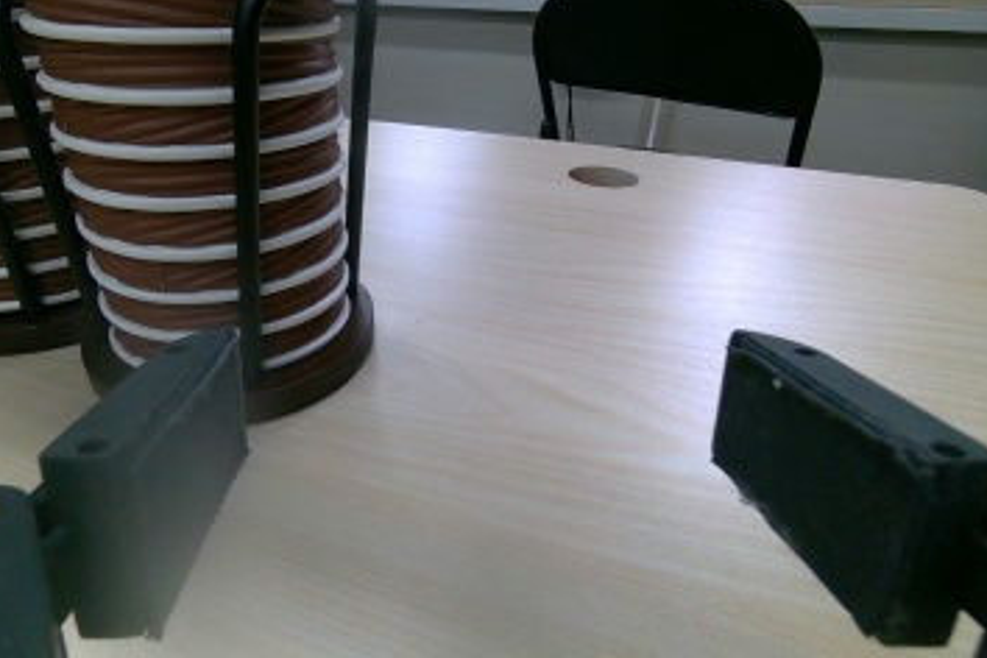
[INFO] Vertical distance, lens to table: 13.4 cm
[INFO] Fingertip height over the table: 7.0 cm
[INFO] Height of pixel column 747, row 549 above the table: 0.0 cm
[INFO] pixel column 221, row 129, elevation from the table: 9.4 cm
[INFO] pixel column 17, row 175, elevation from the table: 6.6 cm
